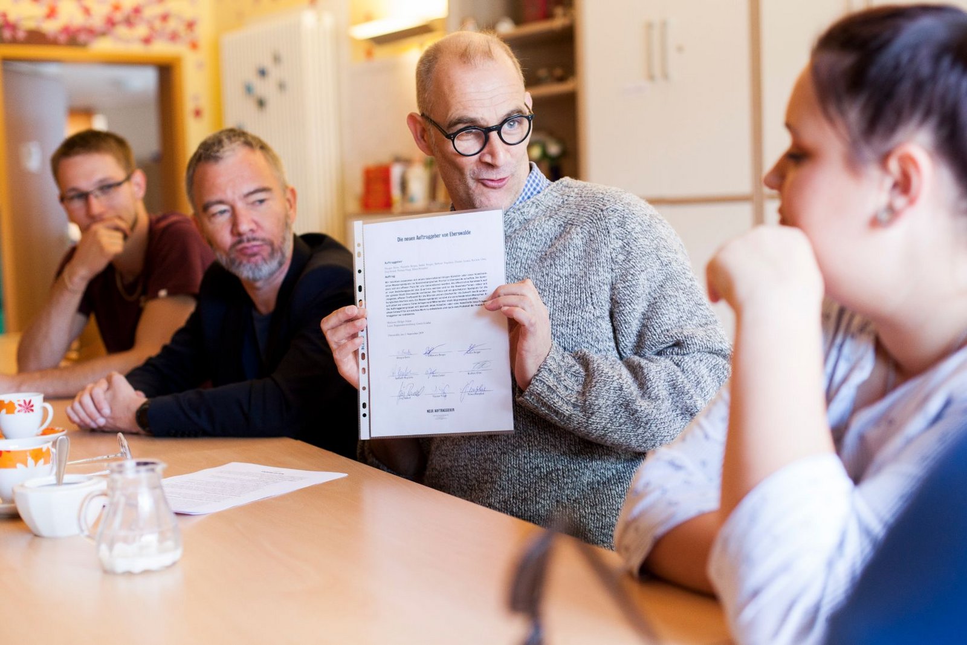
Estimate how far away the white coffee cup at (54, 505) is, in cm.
115.3
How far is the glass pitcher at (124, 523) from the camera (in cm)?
100.2
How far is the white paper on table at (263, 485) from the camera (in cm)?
137.7
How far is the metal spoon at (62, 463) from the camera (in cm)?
123.0
